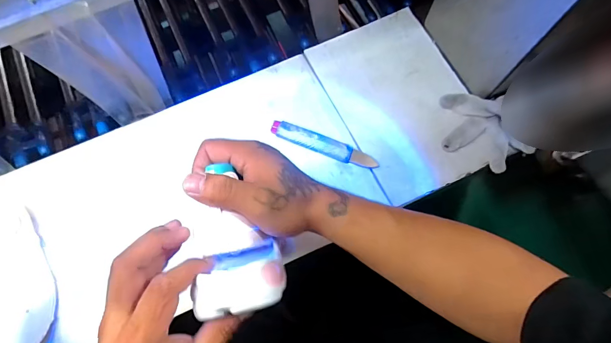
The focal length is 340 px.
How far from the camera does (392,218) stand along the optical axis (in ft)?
1.01

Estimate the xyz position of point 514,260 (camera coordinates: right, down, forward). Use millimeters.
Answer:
(178, 76, 293)

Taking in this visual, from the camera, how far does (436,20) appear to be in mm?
531

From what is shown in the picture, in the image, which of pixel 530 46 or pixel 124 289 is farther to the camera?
pixel 530 46

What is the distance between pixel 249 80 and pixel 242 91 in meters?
0.02

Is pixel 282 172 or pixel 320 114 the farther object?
pixel 320 114

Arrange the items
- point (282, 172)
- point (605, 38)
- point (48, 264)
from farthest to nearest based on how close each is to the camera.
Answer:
point (605, 38), point (48, 264), point (282, 172)

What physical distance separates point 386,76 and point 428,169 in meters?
0.17

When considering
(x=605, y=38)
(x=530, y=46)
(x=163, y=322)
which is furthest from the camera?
(x=605, y=38)

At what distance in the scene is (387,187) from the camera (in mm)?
491

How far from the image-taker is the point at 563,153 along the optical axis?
1.12 m

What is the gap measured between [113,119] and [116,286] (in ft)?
1.38

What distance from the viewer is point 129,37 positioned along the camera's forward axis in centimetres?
41.1

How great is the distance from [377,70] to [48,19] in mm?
428

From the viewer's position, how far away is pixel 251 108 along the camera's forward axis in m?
0.52

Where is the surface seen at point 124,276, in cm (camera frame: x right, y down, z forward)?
(-13.1, 7.6, 24.7)

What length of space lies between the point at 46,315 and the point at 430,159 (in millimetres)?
546

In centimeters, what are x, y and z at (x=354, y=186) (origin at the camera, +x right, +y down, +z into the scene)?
(7.0, 2.1, 49.2)

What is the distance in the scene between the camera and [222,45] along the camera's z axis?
0.62 meters

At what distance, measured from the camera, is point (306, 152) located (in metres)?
0.50

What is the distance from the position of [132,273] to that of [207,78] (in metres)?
0.43

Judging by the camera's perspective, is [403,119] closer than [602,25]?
Yes

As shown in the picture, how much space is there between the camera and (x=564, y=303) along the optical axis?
26.6 centimetres
